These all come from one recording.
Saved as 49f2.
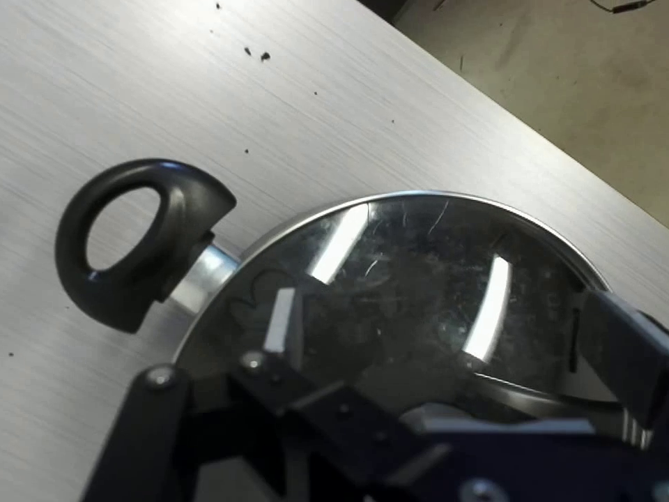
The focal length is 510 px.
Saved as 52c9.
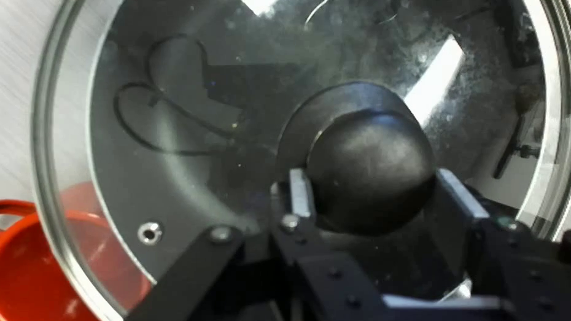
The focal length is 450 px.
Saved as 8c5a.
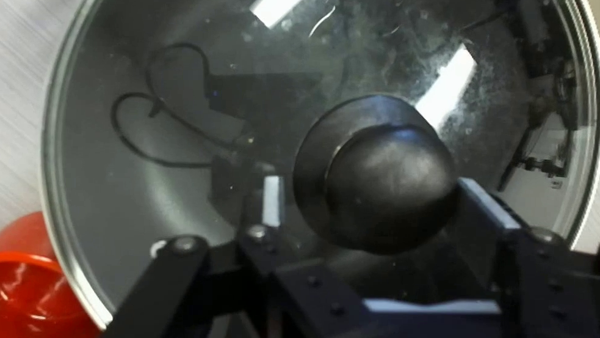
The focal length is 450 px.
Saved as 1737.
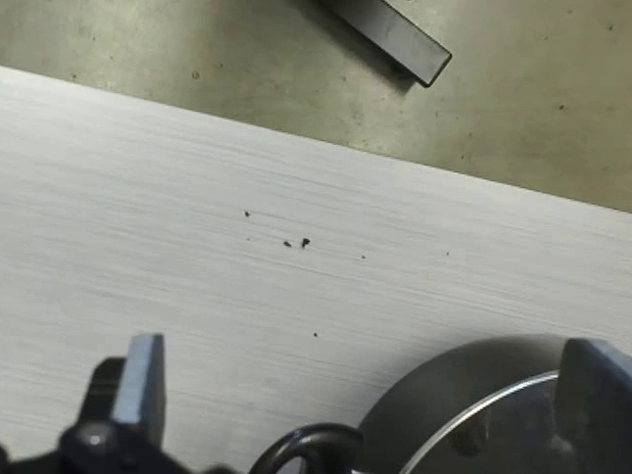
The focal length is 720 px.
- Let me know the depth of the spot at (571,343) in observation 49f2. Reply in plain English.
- It's roughly 0.276 metres from the lens.
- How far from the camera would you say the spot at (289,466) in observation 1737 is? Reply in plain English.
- The spot at (289,466) in observation 1737 sits about 0.470 metres away.
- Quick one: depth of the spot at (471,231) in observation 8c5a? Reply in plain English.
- Approximately 0.148 metres.
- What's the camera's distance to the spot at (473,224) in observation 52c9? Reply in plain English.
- I'd estimate 0.132 metres.
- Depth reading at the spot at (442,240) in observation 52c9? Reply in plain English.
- About 0.155 metres from the camera.
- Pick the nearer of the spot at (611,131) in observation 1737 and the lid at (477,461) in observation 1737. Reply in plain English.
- The lid at (477,461) in observation 1737 sits closer.
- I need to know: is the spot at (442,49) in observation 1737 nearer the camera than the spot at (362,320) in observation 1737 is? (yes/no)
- no
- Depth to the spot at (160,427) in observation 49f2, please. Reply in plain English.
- 0.093 metres or so.
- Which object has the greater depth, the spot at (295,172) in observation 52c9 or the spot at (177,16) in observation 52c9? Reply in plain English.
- the spot at (177,16) in observation 52c9
